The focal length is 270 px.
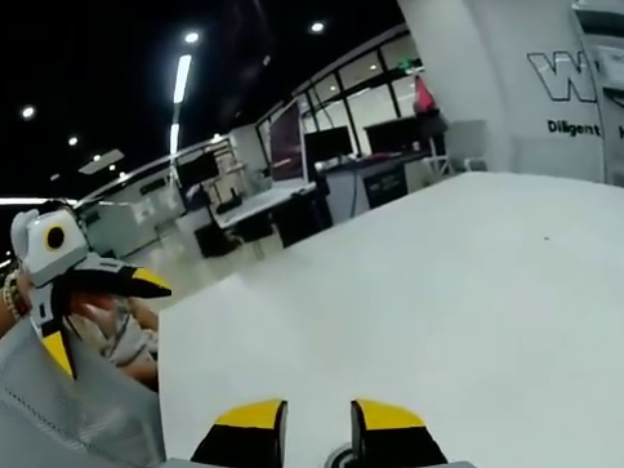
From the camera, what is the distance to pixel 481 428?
0.128 m

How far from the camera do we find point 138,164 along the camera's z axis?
4.549m

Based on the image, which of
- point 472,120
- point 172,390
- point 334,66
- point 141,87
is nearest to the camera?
point 172,390

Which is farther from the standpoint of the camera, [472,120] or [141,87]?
[141,87]

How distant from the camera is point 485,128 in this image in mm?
1758

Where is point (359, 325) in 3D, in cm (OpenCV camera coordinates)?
(5.4, 10.4, 29.4)

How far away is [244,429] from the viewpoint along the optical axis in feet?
0.204

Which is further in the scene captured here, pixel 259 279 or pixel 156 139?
pixel 156 139

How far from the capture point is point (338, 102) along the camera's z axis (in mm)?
4134

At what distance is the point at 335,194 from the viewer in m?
2.197

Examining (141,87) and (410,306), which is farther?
(141,87)

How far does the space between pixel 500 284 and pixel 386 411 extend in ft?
0.933

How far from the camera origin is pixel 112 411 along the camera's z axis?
187mm

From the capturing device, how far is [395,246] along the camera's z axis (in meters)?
0.475

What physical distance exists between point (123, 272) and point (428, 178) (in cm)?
243.8

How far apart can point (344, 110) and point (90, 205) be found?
5019 mm

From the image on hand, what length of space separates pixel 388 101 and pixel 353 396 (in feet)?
12.729

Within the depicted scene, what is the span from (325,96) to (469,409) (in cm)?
483.1

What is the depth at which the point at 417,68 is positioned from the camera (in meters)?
2.793

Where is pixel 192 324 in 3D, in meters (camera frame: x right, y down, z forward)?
(-0.200, 0.145, 0.405)

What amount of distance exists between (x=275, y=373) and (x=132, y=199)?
5553 mm

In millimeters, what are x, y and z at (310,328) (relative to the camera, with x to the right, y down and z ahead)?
(-3, 113, 315)

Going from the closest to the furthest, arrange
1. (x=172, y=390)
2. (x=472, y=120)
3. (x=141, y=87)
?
(x=172, y=390) → (x=472, y=120) → (x=141, y=87)
